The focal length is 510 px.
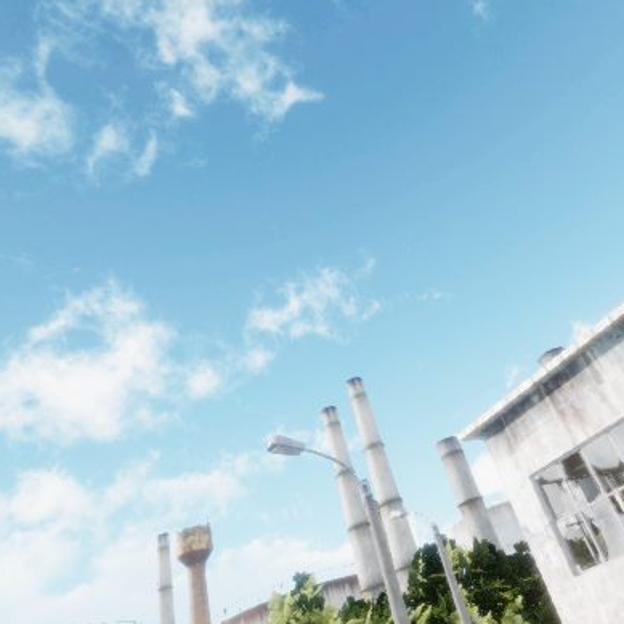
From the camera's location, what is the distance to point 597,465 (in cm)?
1649

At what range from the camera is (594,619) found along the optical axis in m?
11.8

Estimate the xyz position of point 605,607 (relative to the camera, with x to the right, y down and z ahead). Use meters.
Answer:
(7.08, 7.09, 11.57)

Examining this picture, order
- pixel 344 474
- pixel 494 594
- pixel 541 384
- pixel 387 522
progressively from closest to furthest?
pixel 541 384 < pixel 494 594 < pixel 387 522 < pixel 344 474

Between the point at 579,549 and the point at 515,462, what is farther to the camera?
the point at 579,549

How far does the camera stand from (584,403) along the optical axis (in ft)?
40.9

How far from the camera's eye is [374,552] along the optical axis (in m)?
56.2

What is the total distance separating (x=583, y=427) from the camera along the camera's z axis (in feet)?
40.9

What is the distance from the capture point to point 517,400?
14.2m

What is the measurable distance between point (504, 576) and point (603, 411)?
72.3 ft

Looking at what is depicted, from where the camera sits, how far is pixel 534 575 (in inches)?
1688

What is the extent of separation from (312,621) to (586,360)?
20.3 metres

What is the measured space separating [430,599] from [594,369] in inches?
803

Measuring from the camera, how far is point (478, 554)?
2990cm

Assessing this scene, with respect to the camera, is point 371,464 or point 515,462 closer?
point 515,462

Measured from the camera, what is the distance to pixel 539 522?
13426mm

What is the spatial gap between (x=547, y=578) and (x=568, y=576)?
0.69 meters

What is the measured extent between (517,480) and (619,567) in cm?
338

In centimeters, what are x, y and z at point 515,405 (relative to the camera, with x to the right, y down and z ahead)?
(609, 277, 1449)

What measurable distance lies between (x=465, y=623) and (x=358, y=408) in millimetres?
41123

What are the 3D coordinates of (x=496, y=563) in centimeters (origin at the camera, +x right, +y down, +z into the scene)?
(1087, 1463, 2890)

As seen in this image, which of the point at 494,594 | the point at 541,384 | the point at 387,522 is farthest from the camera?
the point at 387,522

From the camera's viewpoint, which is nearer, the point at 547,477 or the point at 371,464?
the point at 547,477
